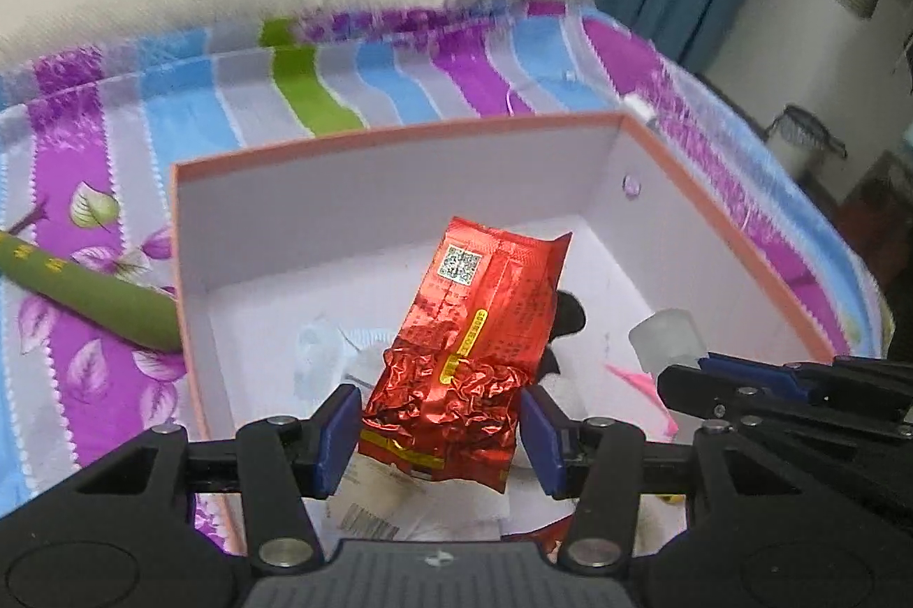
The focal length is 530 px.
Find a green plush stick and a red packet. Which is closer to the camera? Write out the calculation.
Green plush stick: pixel (137, 314), depth ≈ 30.0 cm
Red packet: pixel (441, 412), depth ≈ 15.0 cm
Compare the depths: 15.0 < 30.0
Closer to the camera: red packet
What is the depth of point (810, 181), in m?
1.73
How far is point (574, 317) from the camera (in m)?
0.31
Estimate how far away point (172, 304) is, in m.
0.31
